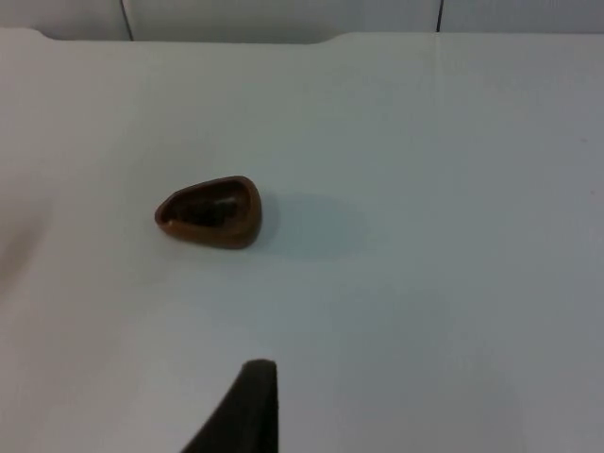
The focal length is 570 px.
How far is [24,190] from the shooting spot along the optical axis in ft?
1.863

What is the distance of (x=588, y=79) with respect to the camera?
65.2 centimetres

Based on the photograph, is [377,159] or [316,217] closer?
[316,217]

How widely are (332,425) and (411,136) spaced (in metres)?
0.324

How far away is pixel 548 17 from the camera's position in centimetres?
69.7

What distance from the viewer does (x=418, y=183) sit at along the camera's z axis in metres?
0.554

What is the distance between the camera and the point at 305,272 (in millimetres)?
490

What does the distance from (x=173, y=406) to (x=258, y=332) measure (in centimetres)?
8.3

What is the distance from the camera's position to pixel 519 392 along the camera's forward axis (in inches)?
16.18

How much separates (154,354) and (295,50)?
43.7 centimetres

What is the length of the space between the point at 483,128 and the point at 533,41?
19.0 centimetres

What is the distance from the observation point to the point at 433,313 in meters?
0.457

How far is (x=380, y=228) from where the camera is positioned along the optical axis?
0.518 metres

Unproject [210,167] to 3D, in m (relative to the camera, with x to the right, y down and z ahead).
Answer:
(-0.091, -0.076, 0.580)

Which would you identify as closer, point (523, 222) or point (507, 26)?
point (523, 222)

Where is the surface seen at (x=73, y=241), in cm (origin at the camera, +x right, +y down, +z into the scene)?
(-20.5, -0.2, 52.2)

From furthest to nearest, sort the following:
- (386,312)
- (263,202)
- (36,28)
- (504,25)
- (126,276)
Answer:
(36,28), (504,25), (263,202), (126,276), (386,312)
